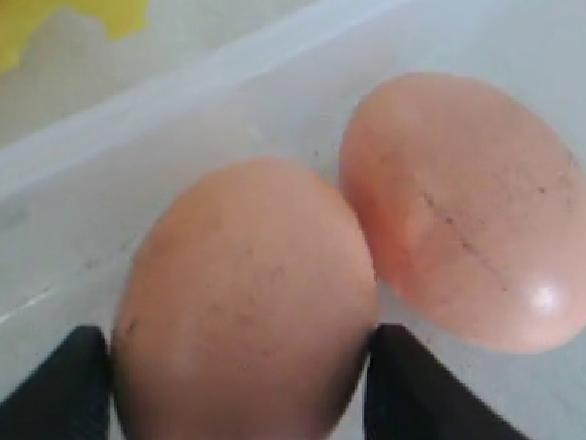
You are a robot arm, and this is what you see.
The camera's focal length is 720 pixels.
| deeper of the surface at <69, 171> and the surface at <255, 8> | surface at <255, 8> |
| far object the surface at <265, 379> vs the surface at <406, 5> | surface at <406, 5> |
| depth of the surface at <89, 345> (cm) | 11 |
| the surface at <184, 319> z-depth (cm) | 10 |
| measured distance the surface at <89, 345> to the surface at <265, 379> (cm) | 3 |
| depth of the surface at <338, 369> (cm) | 11 |
